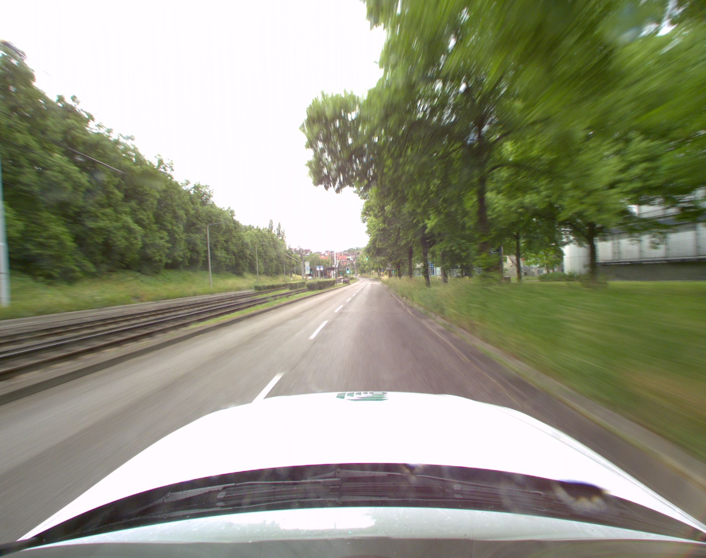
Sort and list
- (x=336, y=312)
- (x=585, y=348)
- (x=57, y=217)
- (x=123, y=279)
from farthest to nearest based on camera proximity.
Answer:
1. (x=123, y=279)
2. (x=57, y=217)
3. (x=336, y=312)
4. (x=585, y=348)

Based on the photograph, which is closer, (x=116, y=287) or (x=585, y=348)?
(x=585, y=348)

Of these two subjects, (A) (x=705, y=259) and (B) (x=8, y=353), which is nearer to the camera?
(B) (x=8, y=353)

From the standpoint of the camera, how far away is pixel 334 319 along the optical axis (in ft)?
38.1

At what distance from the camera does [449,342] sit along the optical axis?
681cm

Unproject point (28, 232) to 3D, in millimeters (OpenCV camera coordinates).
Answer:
(-24813, -3486, 24179)

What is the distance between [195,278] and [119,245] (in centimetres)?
1906

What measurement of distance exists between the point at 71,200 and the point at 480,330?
1387 inches

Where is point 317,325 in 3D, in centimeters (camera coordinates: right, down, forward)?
(-116, 150, 1022)

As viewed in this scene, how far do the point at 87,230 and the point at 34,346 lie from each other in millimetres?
27530

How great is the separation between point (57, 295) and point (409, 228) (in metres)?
26.4

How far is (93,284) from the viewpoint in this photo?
97.6 ft

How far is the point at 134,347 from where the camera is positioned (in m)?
7.30

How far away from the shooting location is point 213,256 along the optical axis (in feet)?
195

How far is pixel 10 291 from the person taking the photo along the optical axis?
21.3m

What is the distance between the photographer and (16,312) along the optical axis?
63.6 feet

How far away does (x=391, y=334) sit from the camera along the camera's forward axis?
8.25 m

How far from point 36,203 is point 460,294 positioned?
106 feet

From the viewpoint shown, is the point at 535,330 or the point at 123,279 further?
the point at 123,279

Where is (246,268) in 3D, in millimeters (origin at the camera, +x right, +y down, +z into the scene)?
(-26021, -2587, 76750)

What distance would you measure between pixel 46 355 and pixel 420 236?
1476 cm

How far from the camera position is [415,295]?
14741 millimetres

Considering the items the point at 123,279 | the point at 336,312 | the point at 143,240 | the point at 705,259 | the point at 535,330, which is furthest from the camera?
the point at 143,240
